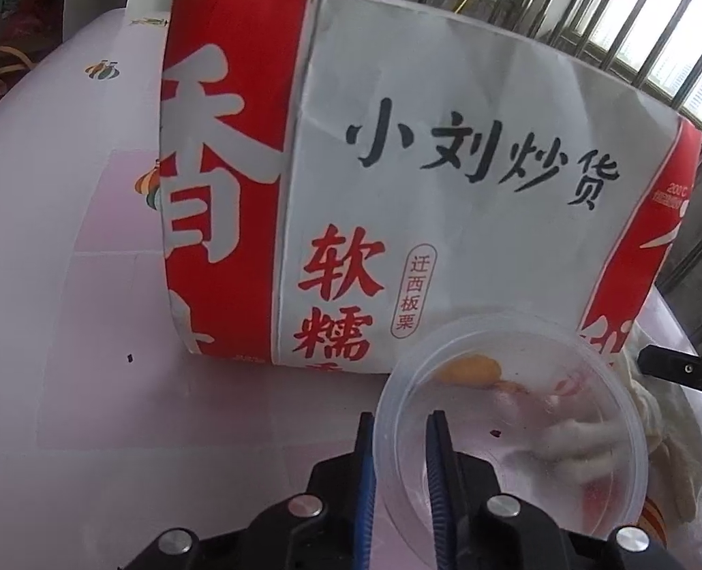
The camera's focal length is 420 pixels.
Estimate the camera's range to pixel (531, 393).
146mm.

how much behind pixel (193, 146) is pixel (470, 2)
1219mm.

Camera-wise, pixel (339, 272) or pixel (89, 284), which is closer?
Pixel (339, 272).

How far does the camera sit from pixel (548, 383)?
141mm.

